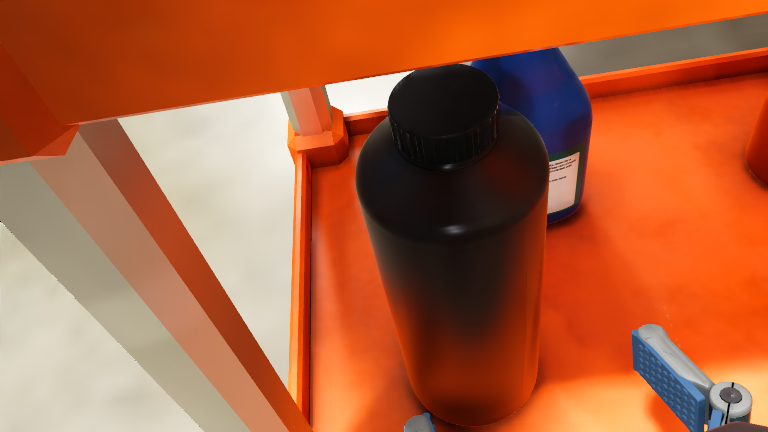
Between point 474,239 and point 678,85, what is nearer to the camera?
point 474,239

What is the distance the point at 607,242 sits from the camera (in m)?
0.517

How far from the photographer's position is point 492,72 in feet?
1.394

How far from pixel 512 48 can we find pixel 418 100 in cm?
14.6

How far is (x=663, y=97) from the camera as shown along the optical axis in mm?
605

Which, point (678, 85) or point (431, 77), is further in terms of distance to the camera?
point (678, 85)

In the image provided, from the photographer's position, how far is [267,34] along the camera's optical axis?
12.6 centimetres

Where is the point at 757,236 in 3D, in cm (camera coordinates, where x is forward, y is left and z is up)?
(50.0, -28.1, -1.5)

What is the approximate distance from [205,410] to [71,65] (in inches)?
6.60

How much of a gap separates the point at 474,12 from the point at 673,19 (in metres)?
0.040

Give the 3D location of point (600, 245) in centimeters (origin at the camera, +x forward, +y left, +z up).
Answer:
(51.6, -16.8, -2.3)

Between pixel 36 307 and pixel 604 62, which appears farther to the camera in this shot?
pixel 604 62

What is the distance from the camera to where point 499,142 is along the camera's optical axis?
0.283 metres

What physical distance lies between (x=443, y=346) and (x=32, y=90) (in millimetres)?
262

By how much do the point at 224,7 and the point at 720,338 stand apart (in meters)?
0.440

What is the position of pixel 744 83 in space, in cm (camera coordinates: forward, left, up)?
(60.0, -32.6, 12.0)

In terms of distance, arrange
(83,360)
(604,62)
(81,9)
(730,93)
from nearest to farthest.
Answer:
(81,9)
(730,93)
(83,360)
(604,62)

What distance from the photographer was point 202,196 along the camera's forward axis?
0.827m

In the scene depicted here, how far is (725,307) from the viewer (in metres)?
0.469

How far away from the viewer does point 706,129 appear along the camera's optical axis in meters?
0.573

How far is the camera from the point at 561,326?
0.479 meters

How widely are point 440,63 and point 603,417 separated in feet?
1.198

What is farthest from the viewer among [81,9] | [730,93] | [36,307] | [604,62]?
[604,62]
